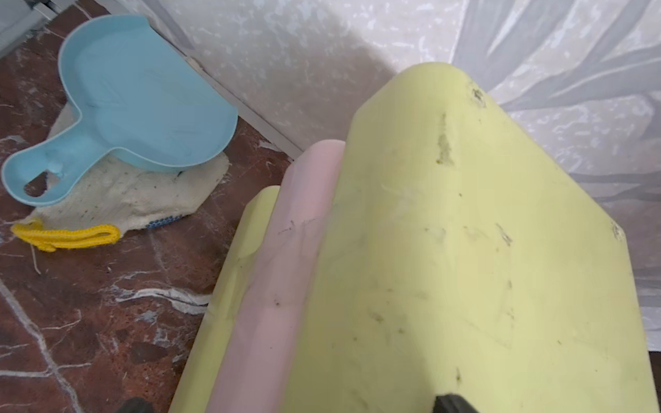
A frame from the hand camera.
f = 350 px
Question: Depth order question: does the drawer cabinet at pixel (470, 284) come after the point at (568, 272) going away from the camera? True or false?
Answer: False

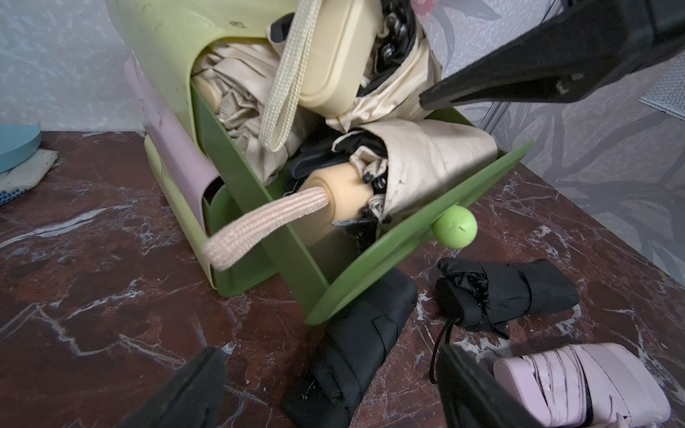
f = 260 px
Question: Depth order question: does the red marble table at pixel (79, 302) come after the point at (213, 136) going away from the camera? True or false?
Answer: True

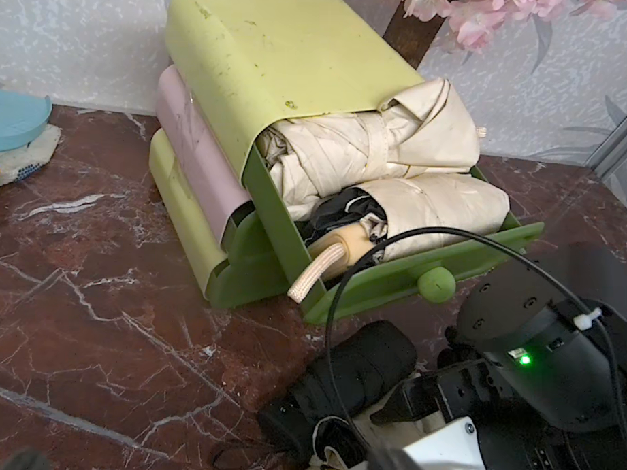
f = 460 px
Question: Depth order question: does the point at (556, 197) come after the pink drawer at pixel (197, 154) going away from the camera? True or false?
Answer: True

